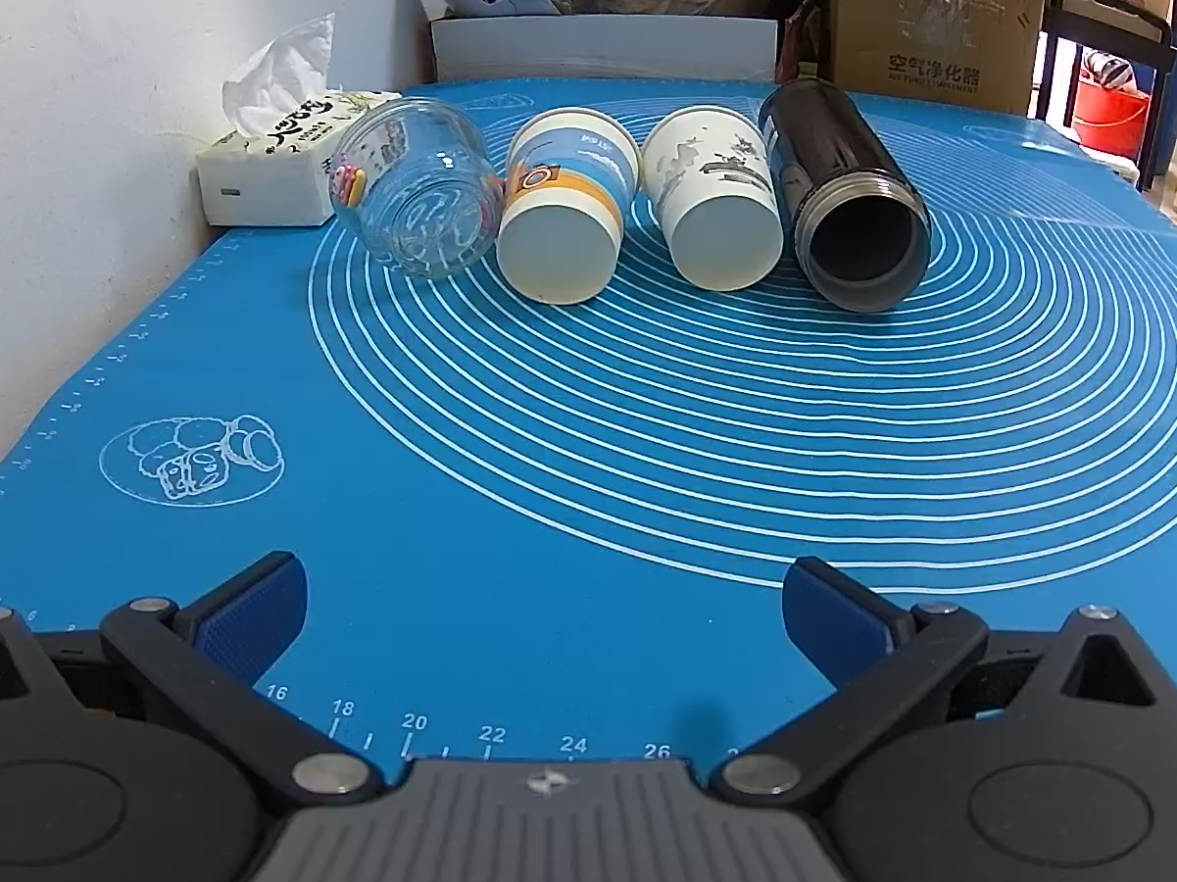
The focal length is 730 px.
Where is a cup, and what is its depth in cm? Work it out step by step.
Location: (704, 161)
Edges: (655, 211), (771, 184)
Size in pixels = √((771 - 655)² + (211 - 184)²) = 119 px
Real size ≈ 5.2 cm
Distance = focal length · real size / size in pixels = 730 · 5.2 / 119 = 31.9 cm
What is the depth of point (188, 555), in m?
0.205
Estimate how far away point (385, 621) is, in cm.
18.5
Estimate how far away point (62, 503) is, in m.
0.223
